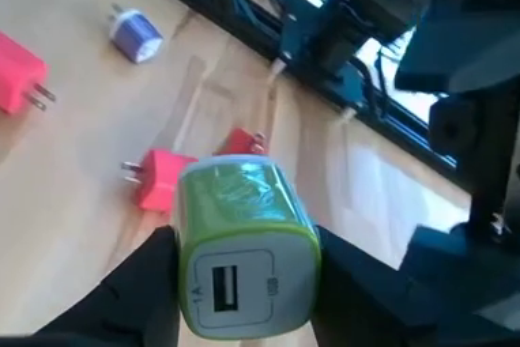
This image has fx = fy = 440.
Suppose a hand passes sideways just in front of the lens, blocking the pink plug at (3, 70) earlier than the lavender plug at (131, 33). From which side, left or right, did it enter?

Left

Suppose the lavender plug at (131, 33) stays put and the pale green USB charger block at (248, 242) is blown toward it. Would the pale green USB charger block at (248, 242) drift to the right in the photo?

No

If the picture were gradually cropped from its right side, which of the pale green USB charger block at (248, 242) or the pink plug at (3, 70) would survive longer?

The pink plug

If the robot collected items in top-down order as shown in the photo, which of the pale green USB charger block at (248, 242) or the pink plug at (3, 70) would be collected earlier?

The pink plug

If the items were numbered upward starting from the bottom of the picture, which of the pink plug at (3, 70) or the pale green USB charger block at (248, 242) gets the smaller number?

The pale green USB charger block

